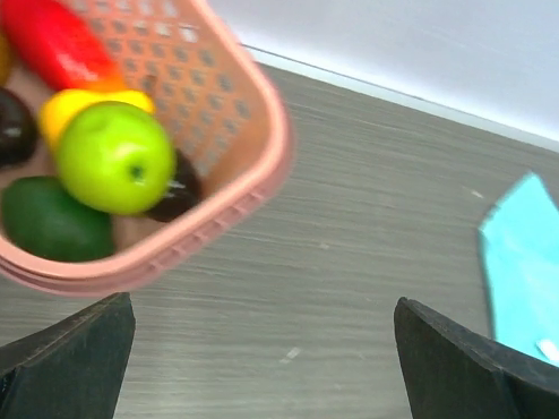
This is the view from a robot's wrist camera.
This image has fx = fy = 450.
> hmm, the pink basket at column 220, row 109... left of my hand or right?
left
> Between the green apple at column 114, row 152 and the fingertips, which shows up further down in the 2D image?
the fingertips
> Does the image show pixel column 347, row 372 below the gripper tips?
yes
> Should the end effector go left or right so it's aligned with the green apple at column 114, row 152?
left
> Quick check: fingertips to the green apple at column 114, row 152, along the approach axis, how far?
approx. 5.9 in
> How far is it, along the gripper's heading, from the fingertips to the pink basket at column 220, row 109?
approx. 8.3 in
